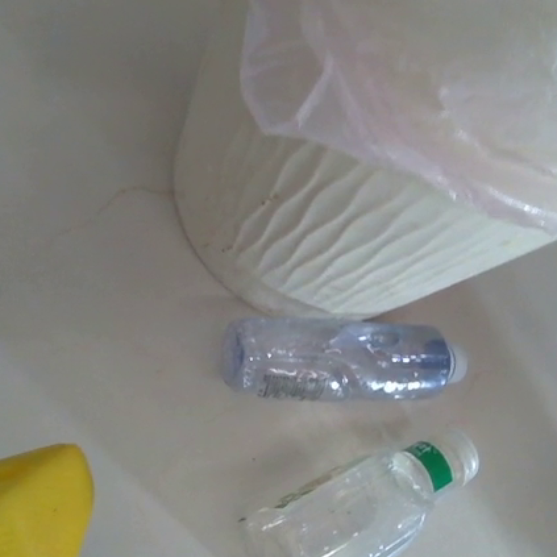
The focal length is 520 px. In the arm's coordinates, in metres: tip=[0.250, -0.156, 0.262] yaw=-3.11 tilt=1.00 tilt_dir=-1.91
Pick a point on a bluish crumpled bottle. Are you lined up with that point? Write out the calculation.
Bluish crumpled bottle: pixel (337, 358)
Where the gripper would land if it went straight down: (118, 512)
Error right in the picture ≈ 0.114 m
Error up in the picture ≈ 0.092 m
Picture right, in the arm's axes = (cos(yaw), sin(yaw)) = (cos(-3.11), sin(-3.11)) = (-1.000, -0.032)
Picture up, in the arm's axes = (-sin(yaw), cos(yaw)) = (0.032, -1.000)
Move = error right * picture right + error up * picture up = 0.114 * (-1.000, -0.032) + 0.092 * (0.032, -1.000) = (-0.111, -0.096) m
Target = tip + move = (0.250, -0.156) + (-0.111, -0.096) = (0.139, -0.252) m
Length of the move = sqrt((-0.111)^2 + (-0.096)^2) = 0.147 m
Lined up (within 0.02 m)? 0.147 >= 0.02, so no
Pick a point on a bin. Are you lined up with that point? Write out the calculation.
Bin: pixel (337, 233)
Where the gripper would land if it went straight down: (118, 512)
Error right in the picture ≈ 0.062 m
Error up in the picture ≈ 0.123 m
Picture right, in the arm's axes = (cos(yaw), sin(yaw)) = (cos(-3.11), sin(-3.11)) = (-1.000, -0.032)
Picture up, in the arm's axes = (-sin(yaw), cos(yaw)) = (0.032, -1.000)
Move = error right * picture right + error up * picture up = 0.062 * (-1.000, -0.032) + 0.123 * (0.032, -1.000) = (-0.058, -0.125) m
Target = tip + move = (0.250, -0.156) + (-0.058, -0.125) = (0.192, -0.281) m
Length of the move = sqrt((-0.058)^2 + (-0.125)^2) = 0.138 m
Lined up (within 0.02 m)? 0.138 >= 0.02, so no
